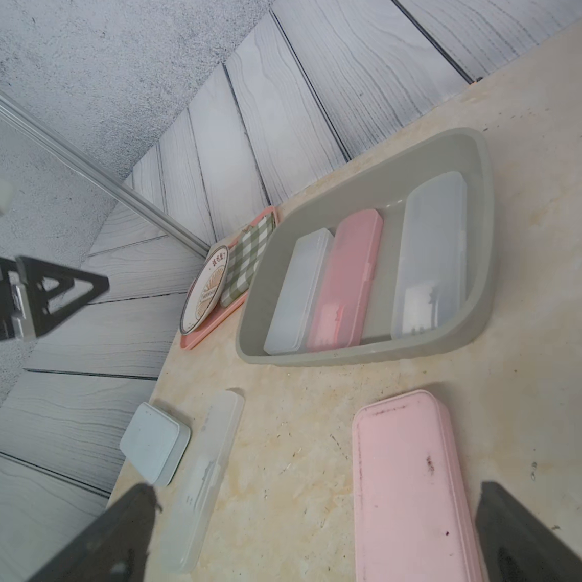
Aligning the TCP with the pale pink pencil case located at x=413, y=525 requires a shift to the right.
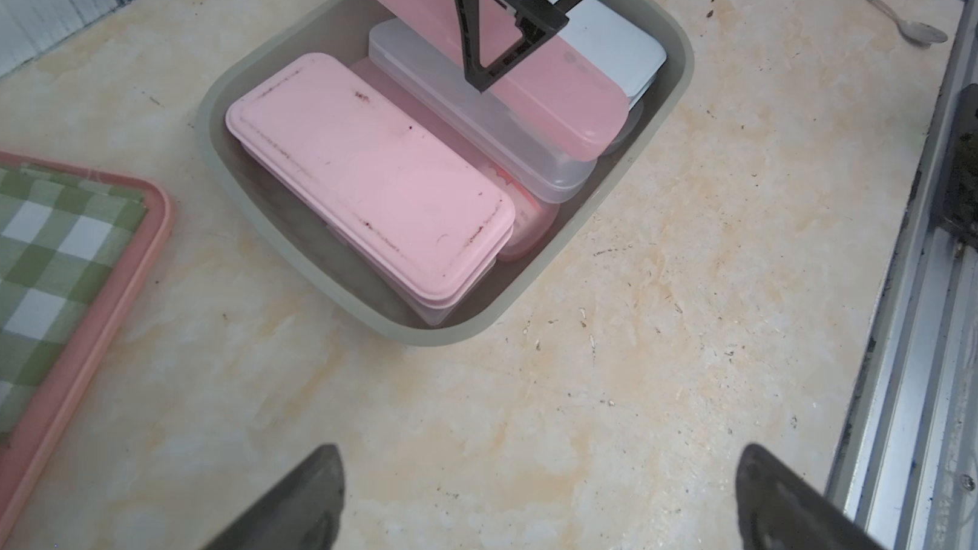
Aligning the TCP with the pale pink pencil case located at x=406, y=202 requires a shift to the left.
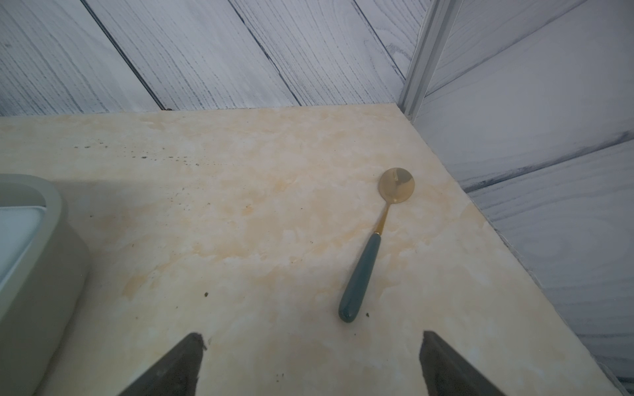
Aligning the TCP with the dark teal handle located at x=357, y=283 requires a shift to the right.
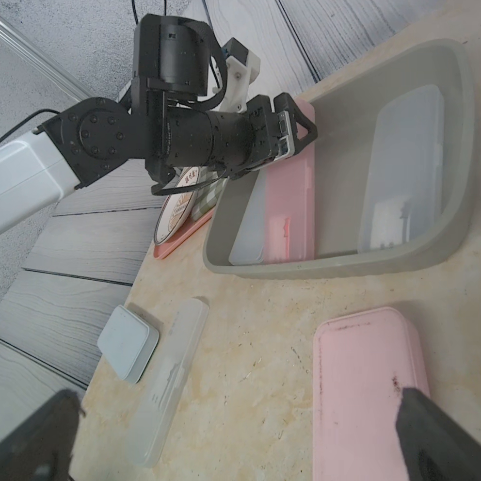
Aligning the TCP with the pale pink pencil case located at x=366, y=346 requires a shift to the right.
